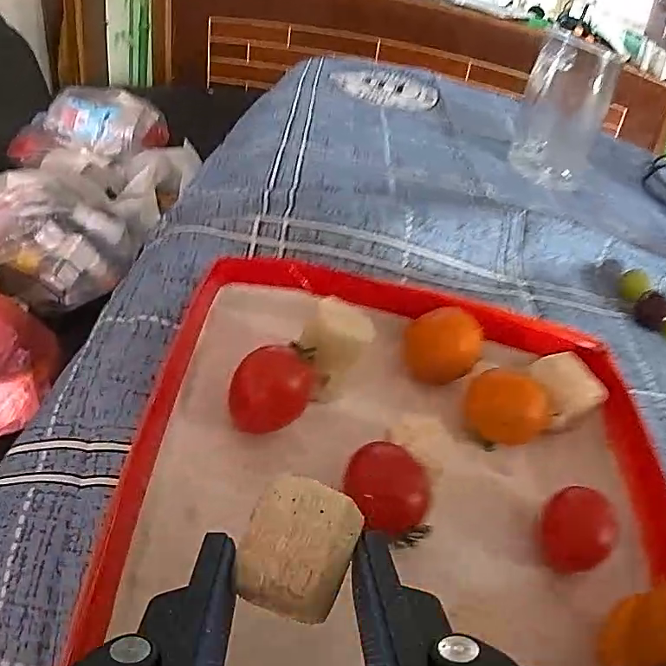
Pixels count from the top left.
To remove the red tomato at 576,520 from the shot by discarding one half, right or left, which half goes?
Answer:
Right
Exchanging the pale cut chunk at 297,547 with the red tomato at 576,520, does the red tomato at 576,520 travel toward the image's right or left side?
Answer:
Left
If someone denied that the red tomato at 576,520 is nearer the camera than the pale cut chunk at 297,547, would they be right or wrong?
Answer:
Right
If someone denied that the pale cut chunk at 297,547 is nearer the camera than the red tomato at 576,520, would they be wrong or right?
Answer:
Wrong
